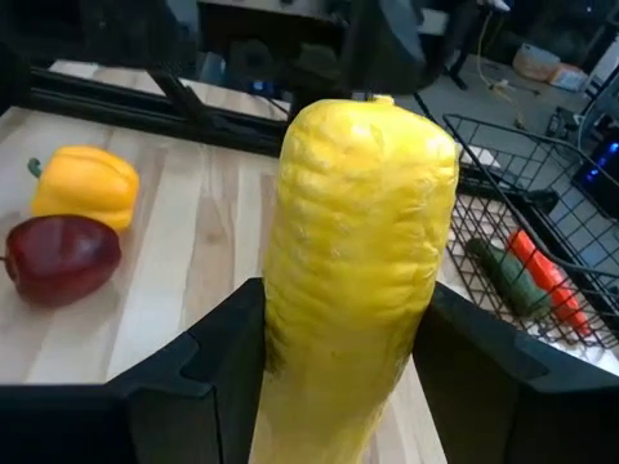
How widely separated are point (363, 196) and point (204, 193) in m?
0.421

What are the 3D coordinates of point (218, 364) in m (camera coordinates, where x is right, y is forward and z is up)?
(-0.014, 0.064, -0.020)

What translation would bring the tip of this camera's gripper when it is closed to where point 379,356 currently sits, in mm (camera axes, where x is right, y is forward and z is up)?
(5, -23, -8)

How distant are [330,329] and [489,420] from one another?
3.1 cm

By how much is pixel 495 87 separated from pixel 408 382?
4.718 meters

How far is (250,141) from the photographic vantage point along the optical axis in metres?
0.558

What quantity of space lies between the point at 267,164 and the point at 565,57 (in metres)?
5.399

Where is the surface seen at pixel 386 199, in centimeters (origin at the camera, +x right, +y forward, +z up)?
(1.3, 7.3, 0.6)

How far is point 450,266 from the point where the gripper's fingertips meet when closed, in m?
0.429

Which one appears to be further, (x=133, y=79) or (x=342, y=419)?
(x=133, y=79)

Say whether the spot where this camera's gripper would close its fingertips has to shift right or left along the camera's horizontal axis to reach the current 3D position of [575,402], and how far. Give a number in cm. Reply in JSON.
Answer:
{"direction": "right", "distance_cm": 2.2}

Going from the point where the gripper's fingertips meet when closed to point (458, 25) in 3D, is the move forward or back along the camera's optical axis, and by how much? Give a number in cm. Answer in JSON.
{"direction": "forward", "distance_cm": 7.6}

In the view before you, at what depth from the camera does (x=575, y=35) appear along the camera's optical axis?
4.548 meters

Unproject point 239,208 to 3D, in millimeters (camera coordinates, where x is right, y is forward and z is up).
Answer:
(-79, 470, 27)

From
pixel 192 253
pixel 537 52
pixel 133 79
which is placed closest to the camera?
pixel 192 253

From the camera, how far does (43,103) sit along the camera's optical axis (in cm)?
49.6

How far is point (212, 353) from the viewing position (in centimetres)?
6.7

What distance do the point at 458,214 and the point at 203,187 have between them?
0.355 m

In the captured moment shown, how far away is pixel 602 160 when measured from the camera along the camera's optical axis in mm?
2993

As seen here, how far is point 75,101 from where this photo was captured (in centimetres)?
51.1

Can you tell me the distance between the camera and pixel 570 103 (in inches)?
177.60

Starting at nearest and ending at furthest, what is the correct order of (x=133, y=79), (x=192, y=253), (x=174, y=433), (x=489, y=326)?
1. (x=174, y=433)
2. (x=489, y=326)
3. (x=192, y=253)
4. (x=133, y=79)

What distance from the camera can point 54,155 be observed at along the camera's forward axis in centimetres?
34.2

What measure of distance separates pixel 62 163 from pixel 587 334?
56.3 centimetres

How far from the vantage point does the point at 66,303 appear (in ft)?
1.021

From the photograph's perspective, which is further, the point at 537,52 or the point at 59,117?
the point at 537,52

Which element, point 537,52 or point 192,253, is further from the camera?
point 537,52
